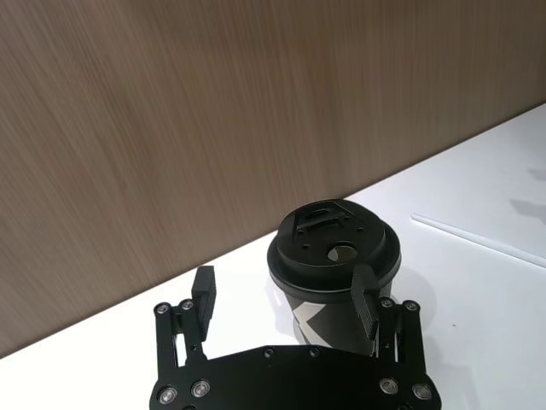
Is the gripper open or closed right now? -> The gripper is open, with its two fingers spread apart.
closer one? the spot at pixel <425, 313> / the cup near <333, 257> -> The cup near <333, 257>
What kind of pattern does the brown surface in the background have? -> Fine wood-grain streaks
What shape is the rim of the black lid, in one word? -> Round
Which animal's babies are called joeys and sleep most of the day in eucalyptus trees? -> The koala
